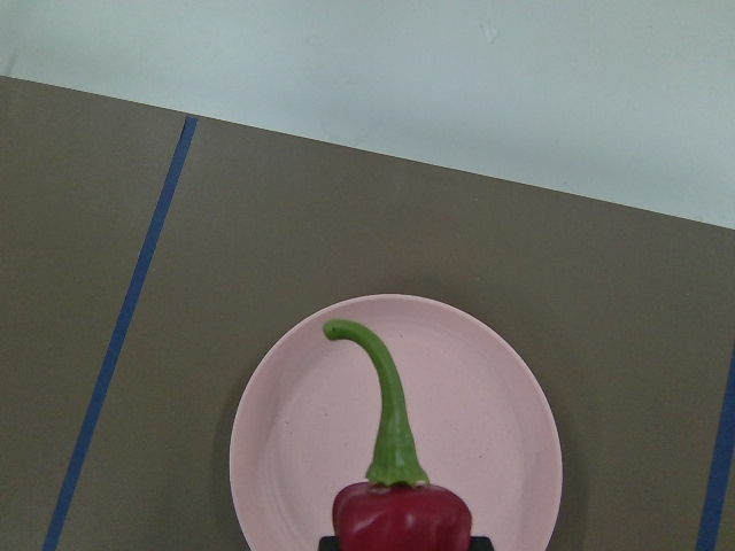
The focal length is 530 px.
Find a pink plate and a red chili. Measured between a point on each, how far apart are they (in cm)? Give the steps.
Pink plate: pixel (304, 429), depth ≈ 35.2 cm
Red chili: pixel (394, 511), depth ≈ 13.2 cm
Offset in the image plane ≈ 6.4 cm
Depth offset = 35.2 - 13.2 = 22.0 cm
Straight-line distance = sqrt(offset in the image plane^2 + depth offset^2) = sqrt(6.4^2 + 22.0^2) = 22.9 cm
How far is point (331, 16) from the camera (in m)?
0.518
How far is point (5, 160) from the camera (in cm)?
42.9
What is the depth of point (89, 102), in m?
0.425
